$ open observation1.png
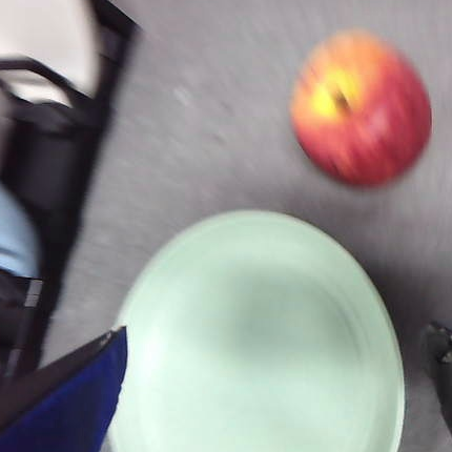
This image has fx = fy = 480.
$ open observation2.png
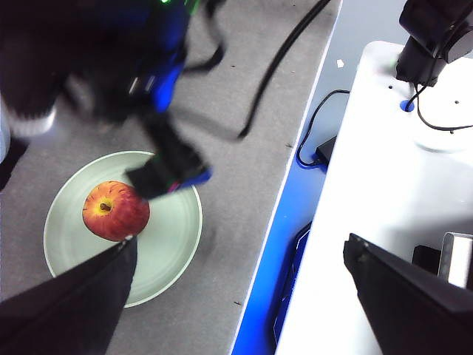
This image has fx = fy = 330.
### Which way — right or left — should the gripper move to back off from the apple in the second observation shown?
Right

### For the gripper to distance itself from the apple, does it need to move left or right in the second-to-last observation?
Left

